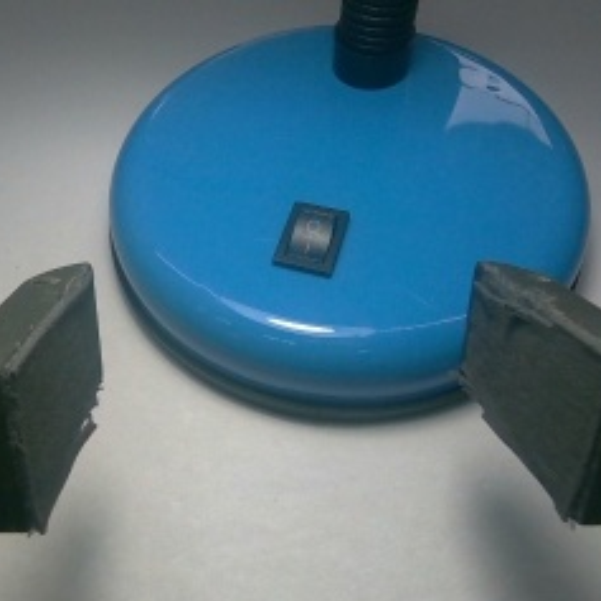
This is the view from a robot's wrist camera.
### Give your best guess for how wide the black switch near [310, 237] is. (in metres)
About 0.014m.

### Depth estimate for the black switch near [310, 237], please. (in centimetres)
About 14.0cm.

